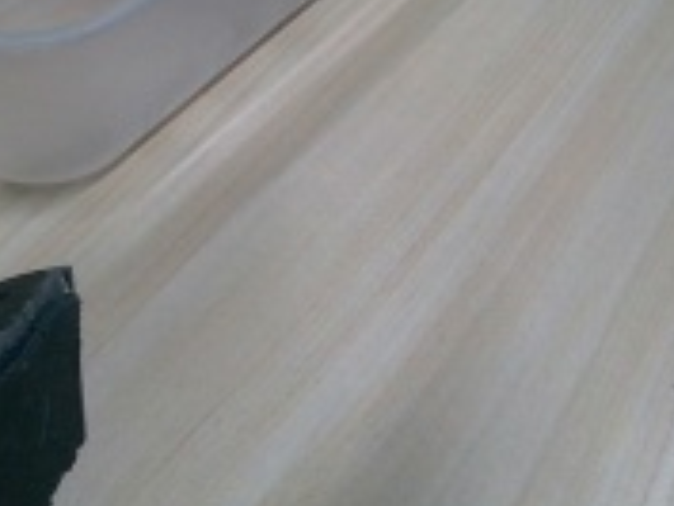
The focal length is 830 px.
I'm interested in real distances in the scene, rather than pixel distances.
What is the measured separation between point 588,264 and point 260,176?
79mm

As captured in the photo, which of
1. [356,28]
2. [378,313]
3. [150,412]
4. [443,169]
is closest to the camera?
[150,412]

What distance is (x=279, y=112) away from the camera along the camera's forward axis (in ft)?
0.68

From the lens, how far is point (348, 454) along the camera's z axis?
0.523ft

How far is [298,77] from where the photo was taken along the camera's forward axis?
21.4 cm

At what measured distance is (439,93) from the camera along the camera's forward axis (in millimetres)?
219

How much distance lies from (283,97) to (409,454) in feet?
0.32

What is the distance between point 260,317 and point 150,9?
65 millimetres

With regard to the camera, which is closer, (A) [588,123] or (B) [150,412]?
(B) [150,412]

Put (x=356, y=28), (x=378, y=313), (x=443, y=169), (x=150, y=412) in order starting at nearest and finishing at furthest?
1. (x=150, y=412)
2. (x=378, y=313)
3. (x=443, y=169)
4. (x=356, y=28)

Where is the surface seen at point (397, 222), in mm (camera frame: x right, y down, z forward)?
(14, -7, 193)

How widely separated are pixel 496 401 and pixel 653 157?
0.09 meters

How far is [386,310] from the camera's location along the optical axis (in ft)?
0.59

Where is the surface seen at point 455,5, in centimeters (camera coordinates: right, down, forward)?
(3.4, -7.2, 24.1)

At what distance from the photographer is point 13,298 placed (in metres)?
0.08

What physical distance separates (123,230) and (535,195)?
0.323ft

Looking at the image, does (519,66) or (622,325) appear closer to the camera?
(622,325)

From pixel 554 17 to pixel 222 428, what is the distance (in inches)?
6.29

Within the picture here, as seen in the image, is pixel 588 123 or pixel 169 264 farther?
pixel 588 123

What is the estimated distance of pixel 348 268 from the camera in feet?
0.60

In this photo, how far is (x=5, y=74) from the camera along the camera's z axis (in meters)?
0.14

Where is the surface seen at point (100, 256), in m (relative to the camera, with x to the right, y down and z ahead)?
(-0.050, 0.001, 0.175)

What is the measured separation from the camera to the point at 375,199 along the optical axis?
0.642 feet
